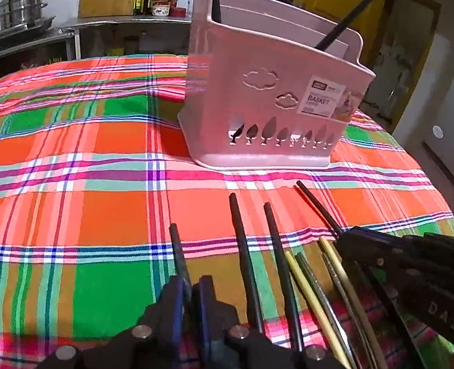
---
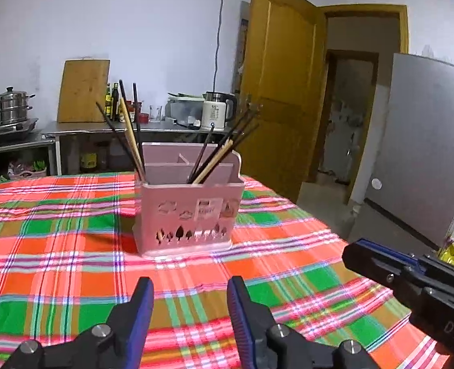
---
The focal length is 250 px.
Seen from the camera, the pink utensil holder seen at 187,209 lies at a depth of 32.0 cm.
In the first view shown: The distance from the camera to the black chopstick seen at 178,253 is 13.4 cm.
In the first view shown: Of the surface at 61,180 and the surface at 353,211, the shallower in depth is the surface at 61,180.
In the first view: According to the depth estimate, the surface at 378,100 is 308.9 cm from the camera.
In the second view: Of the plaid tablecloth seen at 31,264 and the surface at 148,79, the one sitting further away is the surface at 148,79.
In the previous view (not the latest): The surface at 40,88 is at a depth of 26.2 cm.
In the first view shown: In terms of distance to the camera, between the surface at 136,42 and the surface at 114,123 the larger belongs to the surface at 136,42.
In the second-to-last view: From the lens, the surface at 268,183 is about 19.7 cm away.
